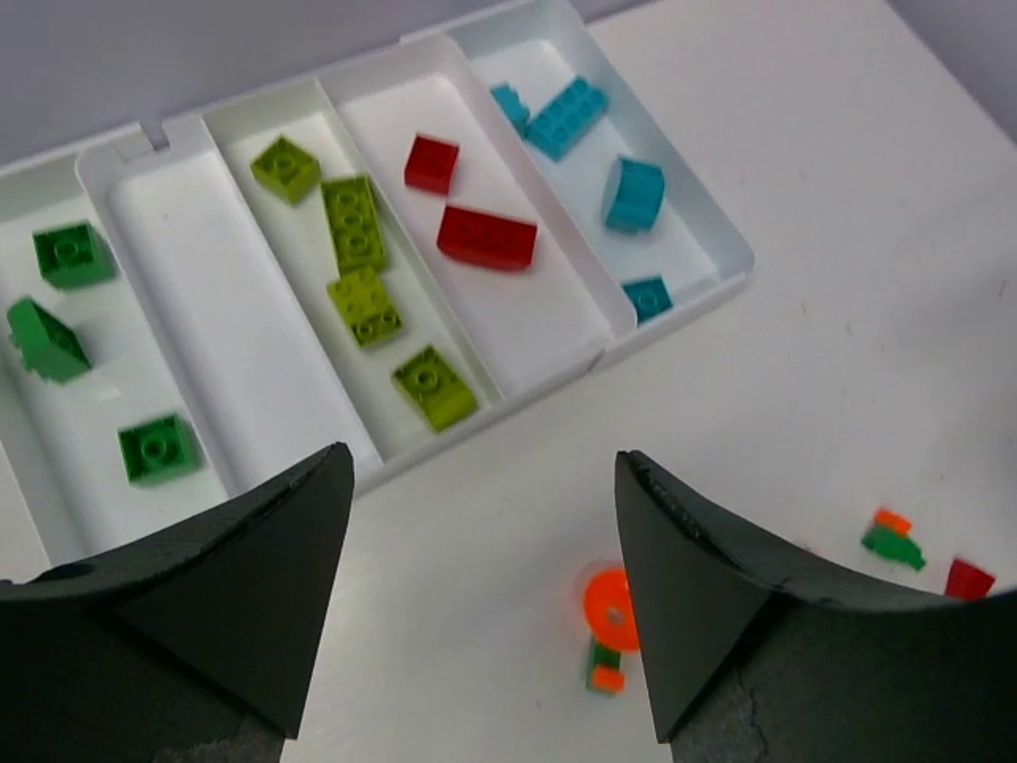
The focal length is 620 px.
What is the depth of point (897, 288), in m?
0.479
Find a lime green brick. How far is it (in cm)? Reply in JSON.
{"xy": [429, 382], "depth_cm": 38.1}
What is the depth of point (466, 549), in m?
0.374
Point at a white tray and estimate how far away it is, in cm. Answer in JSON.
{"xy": [216, 326], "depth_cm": 39.1}
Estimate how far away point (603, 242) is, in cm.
45.1
